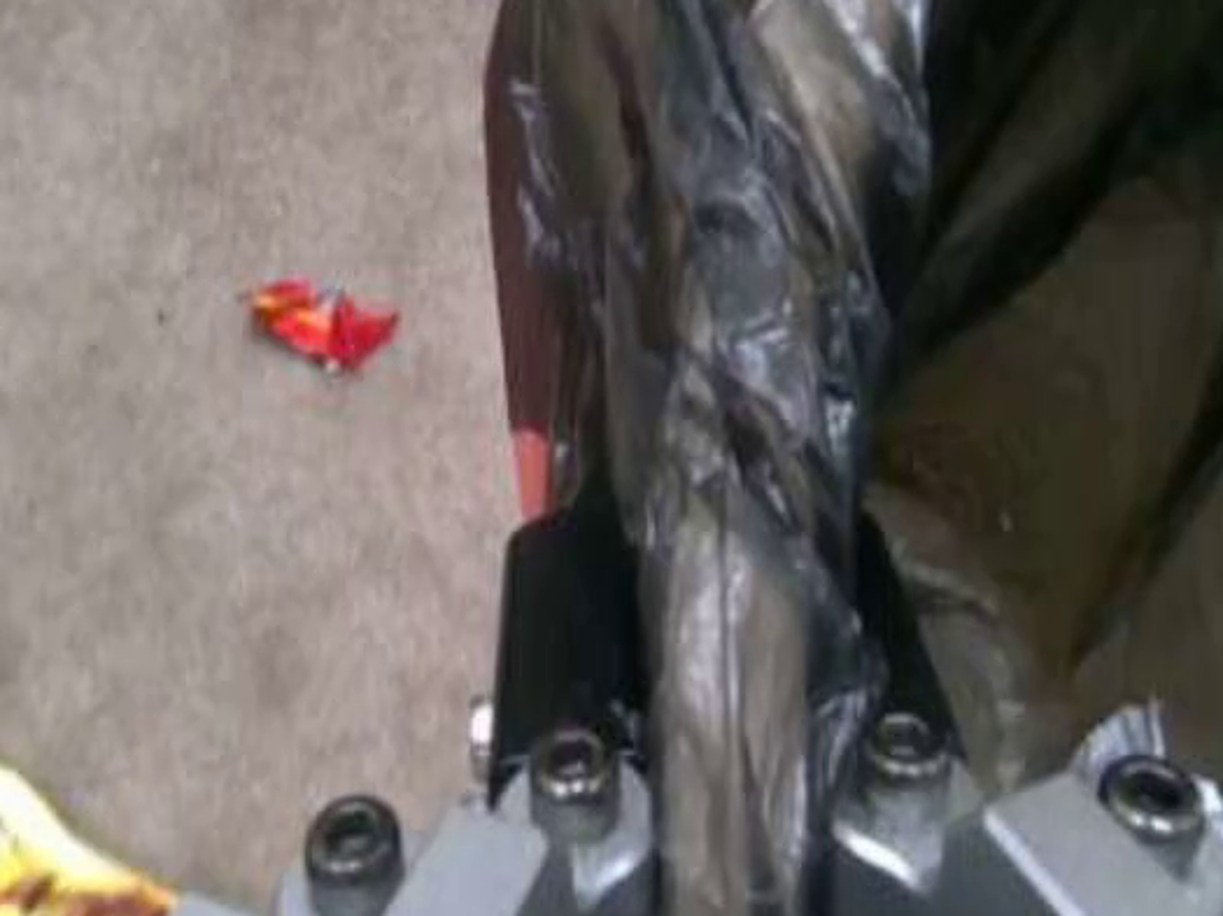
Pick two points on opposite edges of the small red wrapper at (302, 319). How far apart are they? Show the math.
Real size: about 6.5 cm
Edges: (248, 299), (377, 347)
Size in the image = sqrt((377 - 248)^2 + (347 - 299)^2) = 138 px
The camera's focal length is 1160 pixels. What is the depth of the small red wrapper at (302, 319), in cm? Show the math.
Depth = focal length * real size / size in the image = 1160 * 6.5 / 138 = 54.6 cm
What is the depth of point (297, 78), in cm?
68.5
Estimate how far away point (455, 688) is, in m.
0.502
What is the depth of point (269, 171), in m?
0.636
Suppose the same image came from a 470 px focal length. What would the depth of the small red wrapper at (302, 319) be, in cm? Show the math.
Depth = focal length * real size / size in the image = 470 * 6.5 / 138 = 22.1 cm
